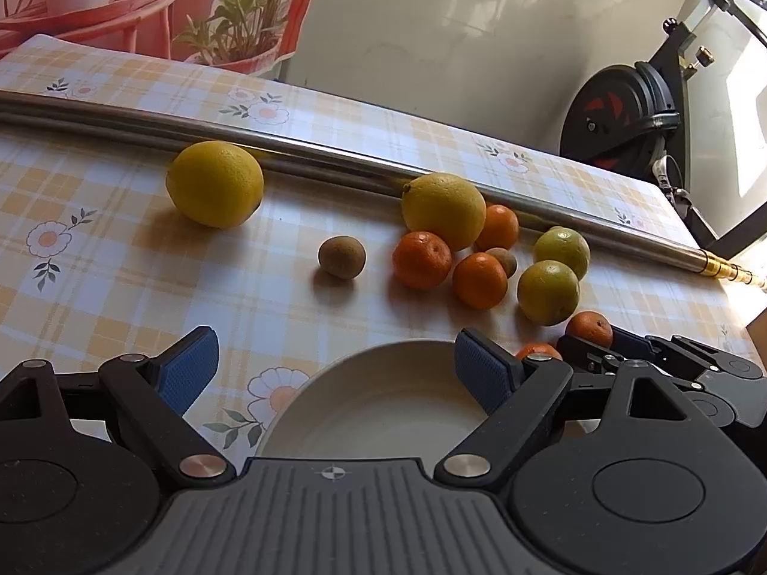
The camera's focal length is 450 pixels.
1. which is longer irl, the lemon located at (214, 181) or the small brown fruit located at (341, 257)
lemon
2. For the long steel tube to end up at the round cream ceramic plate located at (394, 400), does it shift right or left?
right
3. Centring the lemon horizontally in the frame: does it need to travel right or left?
right
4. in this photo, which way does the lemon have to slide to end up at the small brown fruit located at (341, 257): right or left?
right
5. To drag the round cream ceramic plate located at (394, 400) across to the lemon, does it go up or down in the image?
up
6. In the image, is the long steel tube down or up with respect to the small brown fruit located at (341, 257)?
up
